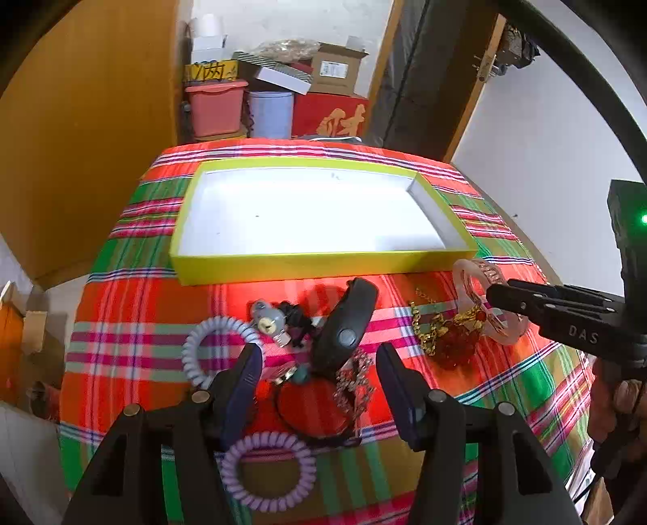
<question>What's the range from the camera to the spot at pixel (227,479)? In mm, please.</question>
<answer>97mm</answer>
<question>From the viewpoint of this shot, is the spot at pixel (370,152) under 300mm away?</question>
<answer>no</answer>
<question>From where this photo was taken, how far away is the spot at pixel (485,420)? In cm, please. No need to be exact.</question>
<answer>6cm</answer>
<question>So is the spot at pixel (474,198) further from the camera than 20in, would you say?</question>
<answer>no</answer>
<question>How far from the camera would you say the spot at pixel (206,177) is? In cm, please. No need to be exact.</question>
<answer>24cm</answer>
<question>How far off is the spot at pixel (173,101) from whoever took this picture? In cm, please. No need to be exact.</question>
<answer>43cm</answer>
